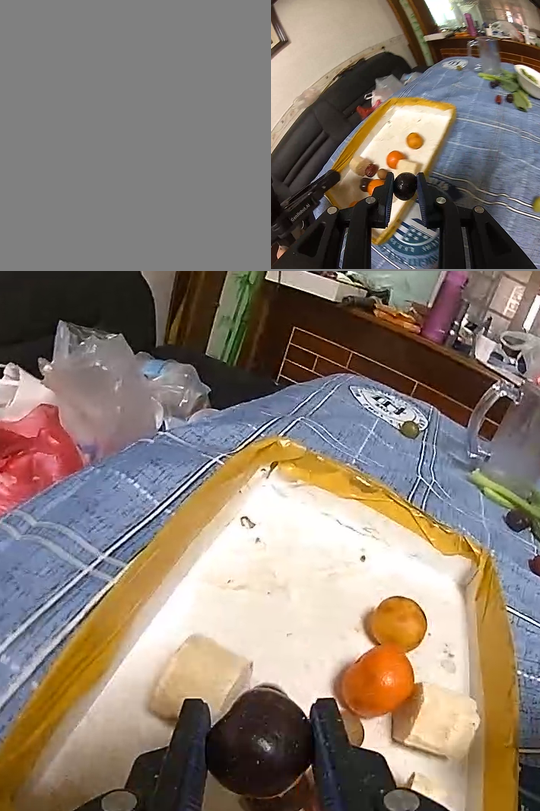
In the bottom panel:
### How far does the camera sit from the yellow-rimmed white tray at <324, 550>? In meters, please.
0.316 m

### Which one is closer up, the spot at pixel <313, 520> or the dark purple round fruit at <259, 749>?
the dark purple round fruit at <259, 749>

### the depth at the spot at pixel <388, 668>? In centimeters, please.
20.3 cm

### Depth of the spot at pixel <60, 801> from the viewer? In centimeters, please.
13.8 cm

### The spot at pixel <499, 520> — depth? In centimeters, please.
48.2 cm

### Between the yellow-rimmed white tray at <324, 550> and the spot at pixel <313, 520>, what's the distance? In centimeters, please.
3.1 cm

